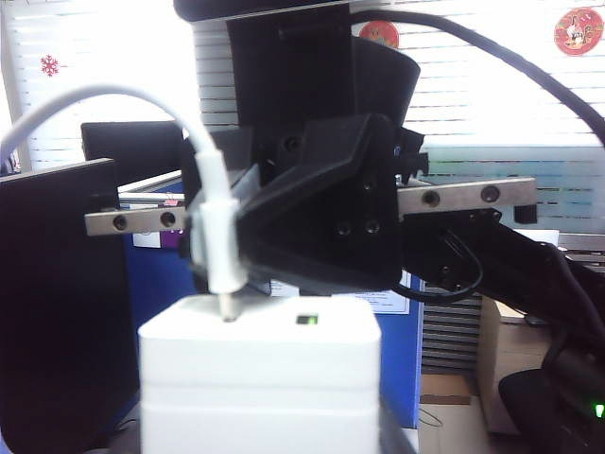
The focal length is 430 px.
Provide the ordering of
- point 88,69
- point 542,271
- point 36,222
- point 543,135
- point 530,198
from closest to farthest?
point 530,198 < point 542,271 < point 36,222 < point 543,135 < point 88,69

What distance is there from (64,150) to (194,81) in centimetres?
78.3

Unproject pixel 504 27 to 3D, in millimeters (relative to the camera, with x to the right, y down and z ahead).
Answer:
(738, -764, 1644)

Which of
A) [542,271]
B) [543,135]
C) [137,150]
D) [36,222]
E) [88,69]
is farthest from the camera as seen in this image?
[88,69]

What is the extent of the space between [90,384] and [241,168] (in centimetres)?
51.8

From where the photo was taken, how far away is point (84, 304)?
52.5 cm

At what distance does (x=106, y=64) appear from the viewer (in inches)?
78.39

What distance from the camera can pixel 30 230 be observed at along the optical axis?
44.6 cm

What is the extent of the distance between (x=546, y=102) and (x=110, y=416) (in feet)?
5.897

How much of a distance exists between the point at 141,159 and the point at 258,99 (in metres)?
1.283

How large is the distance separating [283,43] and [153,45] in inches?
79.75

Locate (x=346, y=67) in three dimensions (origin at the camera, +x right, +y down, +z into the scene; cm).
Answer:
(1.5, -6.5, 17.4)

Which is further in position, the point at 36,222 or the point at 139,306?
the point at 139,306

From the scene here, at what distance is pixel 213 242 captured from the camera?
92 millimetres

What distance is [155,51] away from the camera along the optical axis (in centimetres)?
192.8

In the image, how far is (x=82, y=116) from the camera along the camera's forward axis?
6.814 ft

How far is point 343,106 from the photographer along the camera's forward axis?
178 mm

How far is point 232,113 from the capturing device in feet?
6.298

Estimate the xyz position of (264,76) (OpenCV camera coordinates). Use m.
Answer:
(-0.019, -0.062, 0.175)

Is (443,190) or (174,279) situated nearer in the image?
(443,190)

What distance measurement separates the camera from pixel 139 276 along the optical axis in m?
0.854

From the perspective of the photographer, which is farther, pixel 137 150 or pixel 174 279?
pixel 137 150

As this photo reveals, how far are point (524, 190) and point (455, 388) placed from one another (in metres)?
2.370
